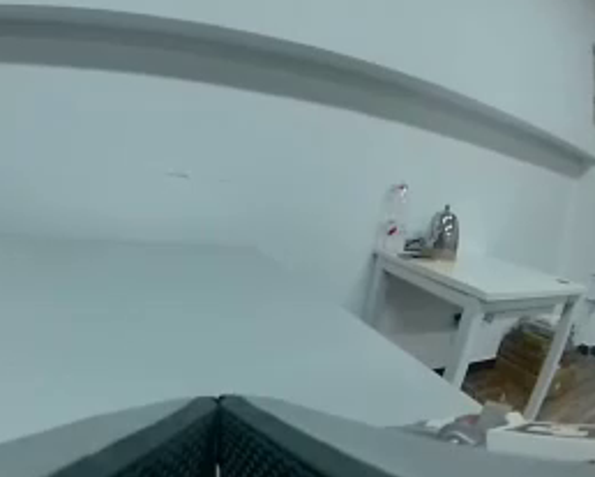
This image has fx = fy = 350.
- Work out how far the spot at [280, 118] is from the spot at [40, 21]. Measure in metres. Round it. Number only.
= 0.97
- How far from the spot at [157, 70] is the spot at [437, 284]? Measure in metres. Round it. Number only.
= 1.28
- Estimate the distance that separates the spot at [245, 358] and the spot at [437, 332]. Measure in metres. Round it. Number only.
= 1.74
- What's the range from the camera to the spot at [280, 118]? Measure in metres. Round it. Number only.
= 1.33
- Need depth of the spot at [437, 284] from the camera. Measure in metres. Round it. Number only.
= 1.29
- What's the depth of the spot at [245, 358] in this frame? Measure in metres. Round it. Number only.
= 0.53
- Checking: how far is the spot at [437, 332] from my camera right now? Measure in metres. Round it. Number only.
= 1.98
